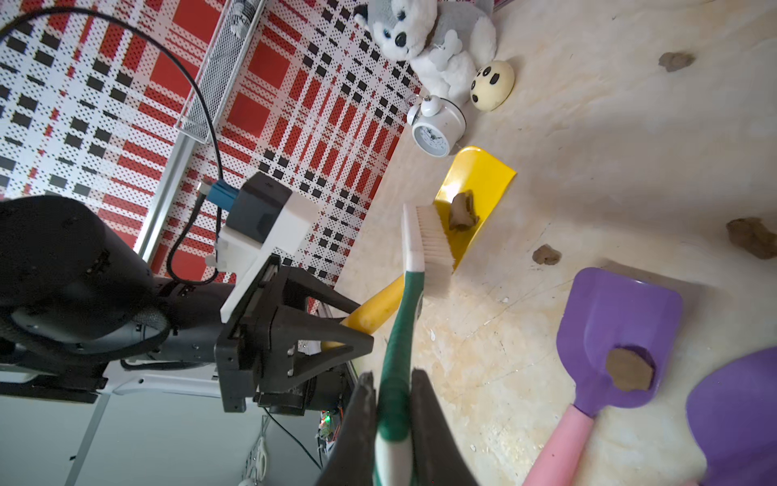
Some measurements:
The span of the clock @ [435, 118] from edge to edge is 9.2 centimeters.
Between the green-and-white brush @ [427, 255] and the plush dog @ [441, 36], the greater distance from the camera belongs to the plush dog.
